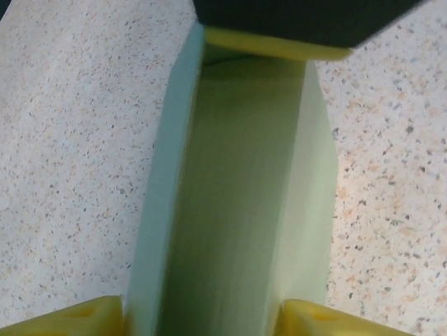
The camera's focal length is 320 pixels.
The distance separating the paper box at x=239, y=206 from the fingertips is 0.038 meters.
